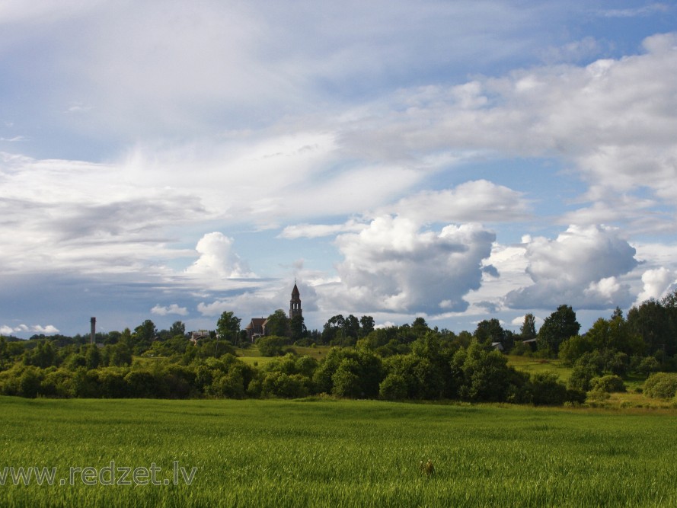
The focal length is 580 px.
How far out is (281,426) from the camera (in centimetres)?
3693

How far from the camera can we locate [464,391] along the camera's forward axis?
77403 millimetres

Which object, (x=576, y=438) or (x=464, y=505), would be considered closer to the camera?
(x=464, y=505)

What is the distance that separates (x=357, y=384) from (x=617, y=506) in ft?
223

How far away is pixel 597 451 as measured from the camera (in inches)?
913

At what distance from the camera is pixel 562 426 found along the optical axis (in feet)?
136

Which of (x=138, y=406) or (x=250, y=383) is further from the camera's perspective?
(x=250, y=383)

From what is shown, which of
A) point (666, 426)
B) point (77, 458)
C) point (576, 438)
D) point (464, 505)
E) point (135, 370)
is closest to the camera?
point (464, 505)

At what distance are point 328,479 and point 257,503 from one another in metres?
3.60

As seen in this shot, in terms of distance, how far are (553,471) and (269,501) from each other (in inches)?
329

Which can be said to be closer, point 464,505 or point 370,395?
point 464,505

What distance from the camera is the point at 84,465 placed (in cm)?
1305

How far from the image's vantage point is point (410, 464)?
49.6 ft

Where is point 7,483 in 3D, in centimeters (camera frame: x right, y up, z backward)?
(-571, -396, -1002)

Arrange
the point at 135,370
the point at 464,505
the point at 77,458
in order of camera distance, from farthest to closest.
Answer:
the point at 135,370 > the point at 77,458 > the point at 464,505

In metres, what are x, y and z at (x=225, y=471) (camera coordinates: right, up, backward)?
(-2.46, -4.77, -12.66)

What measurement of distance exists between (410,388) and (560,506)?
2745 inches

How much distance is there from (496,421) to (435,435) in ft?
56.2

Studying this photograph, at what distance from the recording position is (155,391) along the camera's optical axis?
73.7 metres

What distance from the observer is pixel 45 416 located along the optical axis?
38.9 m

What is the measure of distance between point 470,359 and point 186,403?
4029 cm

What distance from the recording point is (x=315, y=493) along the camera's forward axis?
9891 millimetres

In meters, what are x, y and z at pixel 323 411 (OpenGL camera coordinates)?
(-1.32, -13.77, -50.38)
